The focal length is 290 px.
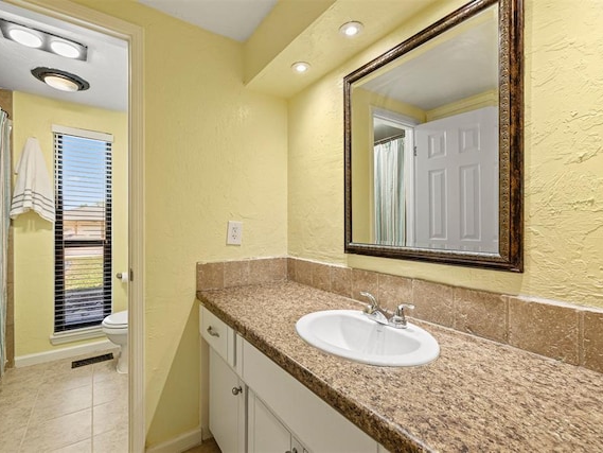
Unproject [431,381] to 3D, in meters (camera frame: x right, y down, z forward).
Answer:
(0.30, 0.36, 0.69)

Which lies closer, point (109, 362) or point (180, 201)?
point (180, 201)

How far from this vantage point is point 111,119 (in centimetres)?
264

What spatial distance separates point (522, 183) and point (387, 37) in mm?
802

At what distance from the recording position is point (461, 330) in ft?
3.21

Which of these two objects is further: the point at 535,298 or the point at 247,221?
the point at 247,221

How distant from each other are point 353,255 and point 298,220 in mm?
466

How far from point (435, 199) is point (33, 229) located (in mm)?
2905

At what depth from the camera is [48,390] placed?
6.45ft

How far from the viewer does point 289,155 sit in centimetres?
181

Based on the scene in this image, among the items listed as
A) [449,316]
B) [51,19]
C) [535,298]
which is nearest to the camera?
[535,298]

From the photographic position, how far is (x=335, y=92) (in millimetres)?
1497

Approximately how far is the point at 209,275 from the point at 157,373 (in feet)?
1.75

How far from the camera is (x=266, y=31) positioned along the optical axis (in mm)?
1442

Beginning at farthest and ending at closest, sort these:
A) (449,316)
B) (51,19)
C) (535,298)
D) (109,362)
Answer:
(109,362)
(51,19)
(449,316)
(535,298)

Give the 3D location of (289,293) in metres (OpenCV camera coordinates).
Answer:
(-0.06, 0.34, 1.48)

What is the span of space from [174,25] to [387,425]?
1.82 metres

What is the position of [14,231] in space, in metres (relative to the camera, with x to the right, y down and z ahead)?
(-2.24, 0.04, 2.19)

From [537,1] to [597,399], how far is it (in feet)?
3.31

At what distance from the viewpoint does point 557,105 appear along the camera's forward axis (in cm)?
81

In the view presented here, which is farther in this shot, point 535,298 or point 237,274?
point 237,274

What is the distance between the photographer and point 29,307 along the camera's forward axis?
2276 mm

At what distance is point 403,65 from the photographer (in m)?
1.17
